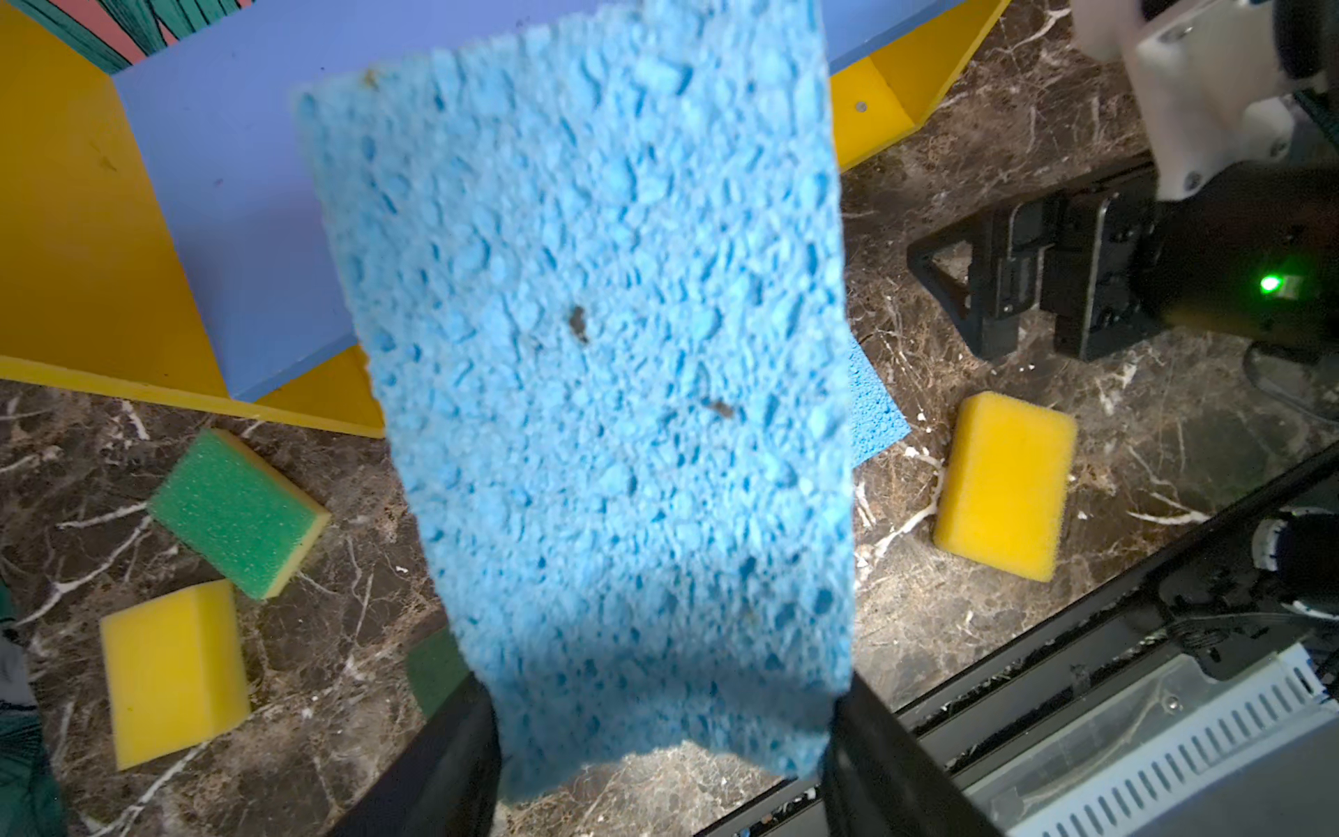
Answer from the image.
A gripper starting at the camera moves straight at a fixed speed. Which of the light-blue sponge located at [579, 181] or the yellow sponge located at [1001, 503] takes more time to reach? the yellow sponge
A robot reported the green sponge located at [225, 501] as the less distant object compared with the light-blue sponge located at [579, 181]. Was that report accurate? no
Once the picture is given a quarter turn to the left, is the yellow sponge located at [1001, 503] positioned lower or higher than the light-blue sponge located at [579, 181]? higher
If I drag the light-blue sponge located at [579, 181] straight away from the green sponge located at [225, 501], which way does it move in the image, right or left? right
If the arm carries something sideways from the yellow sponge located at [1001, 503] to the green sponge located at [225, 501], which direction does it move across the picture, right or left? left
